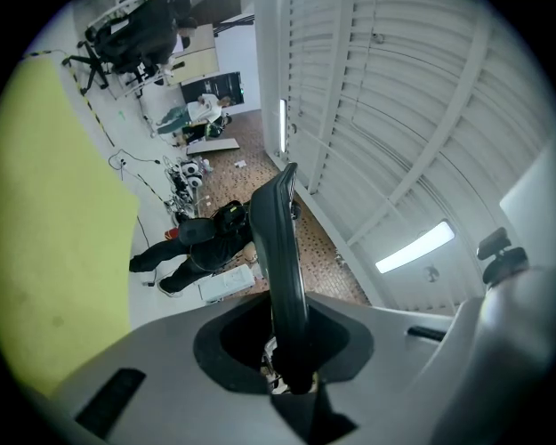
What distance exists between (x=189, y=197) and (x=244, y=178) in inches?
63.87

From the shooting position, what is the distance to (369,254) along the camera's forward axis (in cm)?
240.0

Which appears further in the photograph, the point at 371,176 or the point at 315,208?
the point at 315,208

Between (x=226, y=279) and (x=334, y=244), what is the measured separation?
218.4 centimetres

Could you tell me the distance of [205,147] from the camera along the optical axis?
163.87 inches

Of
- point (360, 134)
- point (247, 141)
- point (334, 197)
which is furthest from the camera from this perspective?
point (247, 141)

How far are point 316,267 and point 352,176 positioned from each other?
5.975ft

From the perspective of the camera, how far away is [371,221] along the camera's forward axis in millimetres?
1948

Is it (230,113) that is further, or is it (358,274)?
(230,113)

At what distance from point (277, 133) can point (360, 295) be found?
4.811m

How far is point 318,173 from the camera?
2.987 metres

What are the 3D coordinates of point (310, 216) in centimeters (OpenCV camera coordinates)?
(75.7, -13.4, 304.8)

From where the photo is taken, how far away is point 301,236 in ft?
9.136

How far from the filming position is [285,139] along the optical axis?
3.034 meters

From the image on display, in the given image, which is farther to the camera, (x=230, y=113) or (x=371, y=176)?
(x=230, y=113)

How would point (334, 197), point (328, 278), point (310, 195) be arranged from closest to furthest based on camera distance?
point (328, 278) → point (334, 197) → point (310, 195)

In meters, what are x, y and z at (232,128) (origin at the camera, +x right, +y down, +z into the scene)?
(-2.150, -4.473, 5.489)

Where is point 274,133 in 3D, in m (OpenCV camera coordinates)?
(-0.113, -2.819, 3.843)

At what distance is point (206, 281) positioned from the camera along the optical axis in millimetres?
1989

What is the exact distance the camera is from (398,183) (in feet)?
4.728

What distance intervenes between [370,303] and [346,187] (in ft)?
7.607

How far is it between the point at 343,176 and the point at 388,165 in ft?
3.135

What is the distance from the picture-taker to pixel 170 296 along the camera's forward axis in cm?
117.1
